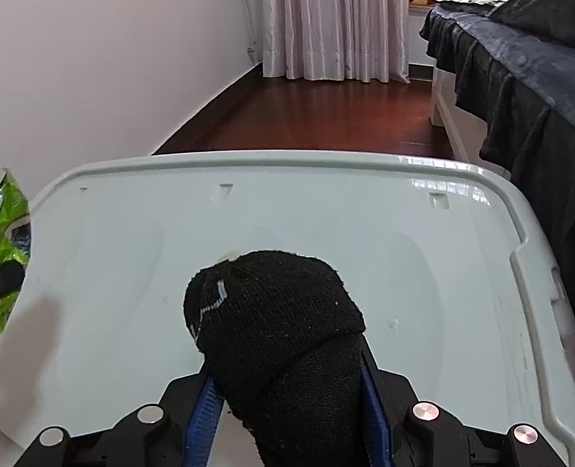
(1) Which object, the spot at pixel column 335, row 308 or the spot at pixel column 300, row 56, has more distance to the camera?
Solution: the spot at pixel column 300, row 56
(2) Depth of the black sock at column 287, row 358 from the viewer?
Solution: approx. 84 mm
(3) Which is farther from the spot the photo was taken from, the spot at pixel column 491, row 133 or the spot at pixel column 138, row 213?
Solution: the spot at pixel column 491, row 133
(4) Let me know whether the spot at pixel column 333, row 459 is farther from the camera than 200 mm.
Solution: no
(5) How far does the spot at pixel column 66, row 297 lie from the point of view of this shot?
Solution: approx. 270 mm
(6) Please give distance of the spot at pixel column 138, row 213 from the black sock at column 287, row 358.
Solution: approx. 320 mm
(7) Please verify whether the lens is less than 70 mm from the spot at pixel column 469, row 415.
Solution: no
